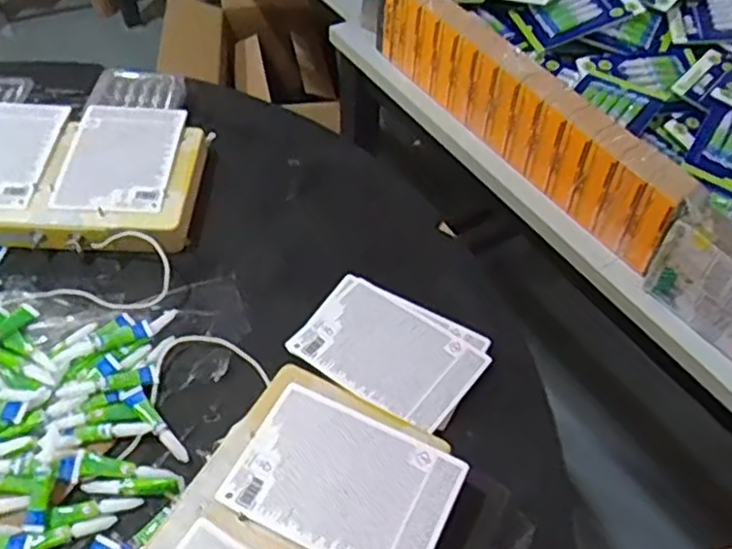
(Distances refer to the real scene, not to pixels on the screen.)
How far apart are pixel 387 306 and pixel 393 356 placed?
0.06 m

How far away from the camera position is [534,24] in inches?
39.98

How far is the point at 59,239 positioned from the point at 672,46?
858mm

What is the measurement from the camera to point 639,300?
0.73 metres

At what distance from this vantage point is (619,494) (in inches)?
54.55

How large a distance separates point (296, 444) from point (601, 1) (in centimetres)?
79.9

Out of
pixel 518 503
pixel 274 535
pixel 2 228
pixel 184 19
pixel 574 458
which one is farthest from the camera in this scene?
pixel 184 19

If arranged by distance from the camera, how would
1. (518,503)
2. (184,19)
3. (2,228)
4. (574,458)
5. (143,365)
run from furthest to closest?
(184,19) → (574,458) → (2,228) → (143,365) → (518,503)

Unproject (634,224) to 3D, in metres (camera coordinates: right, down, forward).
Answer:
(0.286, -0.053, 0.725)

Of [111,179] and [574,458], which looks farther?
[574,458]

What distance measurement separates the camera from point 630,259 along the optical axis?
75.9 cm

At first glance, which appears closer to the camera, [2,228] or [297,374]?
[297,374]

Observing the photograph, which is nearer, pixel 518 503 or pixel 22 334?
pixel 518 503

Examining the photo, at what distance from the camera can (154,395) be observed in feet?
2.09

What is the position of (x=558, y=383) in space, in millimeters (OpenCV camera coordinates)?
(409, 231, 1454)

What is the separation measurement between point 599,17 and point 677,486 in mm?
960

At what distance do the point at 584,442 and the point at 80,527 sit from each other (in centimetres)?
110.8

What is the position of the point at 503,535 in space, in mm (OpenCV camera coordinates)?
(115, 219, 578)

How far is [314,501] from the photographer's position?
54.6cm

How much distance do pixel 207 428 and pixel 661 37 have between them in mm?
838

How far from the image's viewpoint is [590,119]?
0.73 metres

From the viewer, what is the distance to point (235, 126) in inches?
35.47

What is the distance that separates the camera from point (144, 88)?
0.89 metres
